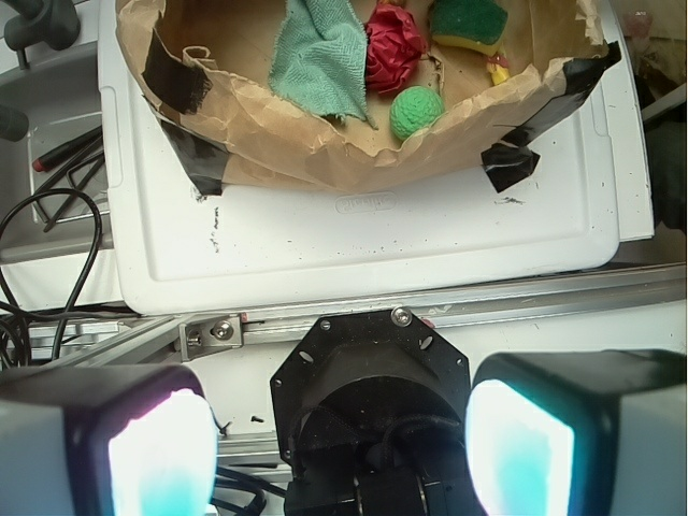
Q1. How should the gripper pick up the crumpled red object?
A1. Gently, with a light squeeze

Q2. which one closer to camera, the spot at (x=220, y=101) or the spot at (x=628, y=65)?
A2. spot at (x=220, y=101)

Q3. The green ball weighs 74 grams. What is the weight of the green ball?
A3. 74 grams

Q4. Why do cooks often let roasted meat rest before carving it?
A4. So it keeps its juices

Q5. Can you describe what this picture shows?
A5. A robot's gripper is seen from above, facing a white plastic lid with a taped brown paper container on it that holds a green cloth, a crumpled red object, a green ball and a sponge.

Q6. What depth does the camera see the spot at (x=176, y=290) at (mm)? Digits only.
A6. 311

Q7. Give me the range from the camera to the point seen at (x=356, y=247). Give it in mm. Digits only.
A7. 298

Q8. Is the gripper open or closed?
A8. Open

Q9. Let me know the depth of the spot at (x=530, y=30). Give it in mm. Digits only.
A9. 254

